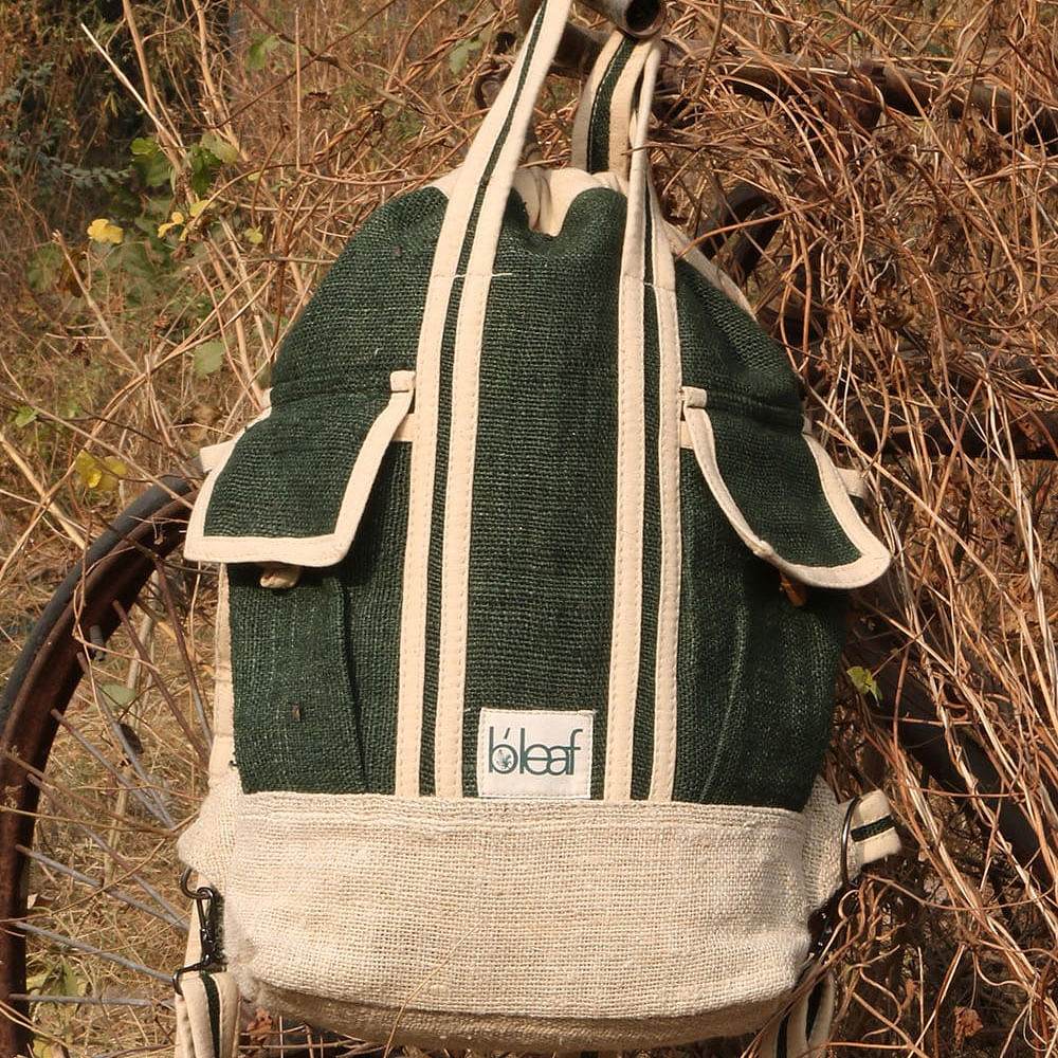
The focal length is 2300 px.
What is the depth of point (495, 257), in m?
1.144
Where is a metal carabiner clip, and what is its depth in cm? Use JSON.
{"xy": [836, 903], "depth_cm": 126.6}
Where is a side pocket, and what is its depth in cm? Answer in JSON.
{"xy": [303, 581], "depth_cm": 114.4}
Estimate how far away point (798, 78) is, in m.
1.356
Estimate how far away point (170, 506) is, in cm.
142.3
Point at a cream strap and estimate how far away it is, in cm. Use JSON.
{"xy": [630, 460], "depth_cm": 113.4}
